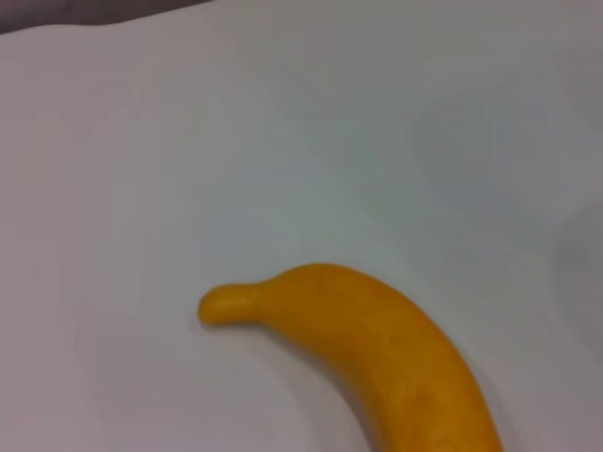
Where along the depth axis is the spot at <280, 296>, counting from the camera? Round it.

9 in

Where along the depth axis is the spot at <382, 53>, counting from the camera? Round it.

15 in

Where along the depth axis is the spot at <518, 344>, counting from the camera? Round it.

9 in

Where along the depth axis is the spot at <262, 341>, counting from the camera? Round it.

10 in

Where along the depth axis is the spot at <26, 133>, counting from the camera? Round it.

13 in

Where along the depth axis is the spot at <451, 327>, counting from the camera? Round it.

10 in

